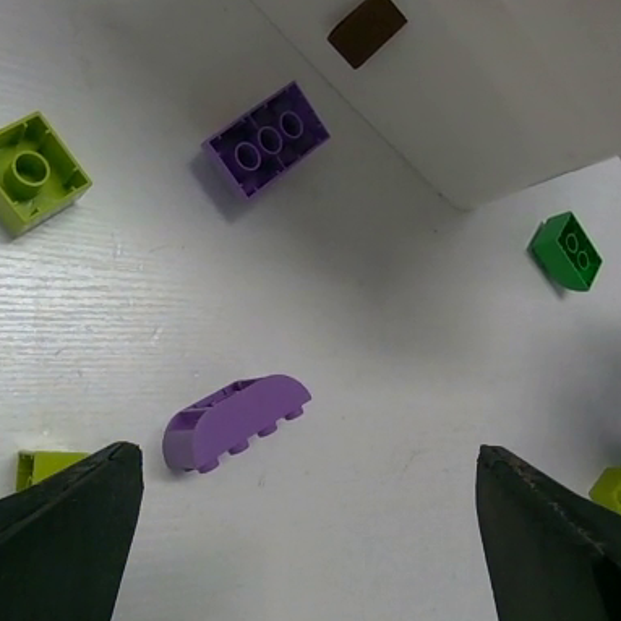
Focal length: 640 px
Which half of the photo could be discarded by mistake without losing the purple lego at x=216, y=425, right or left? Right
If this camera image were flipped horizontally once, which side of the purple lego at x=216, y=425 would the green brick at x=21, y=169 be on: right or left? Right
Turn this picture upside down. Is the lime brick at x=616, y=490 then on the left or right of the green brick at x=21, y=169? Left
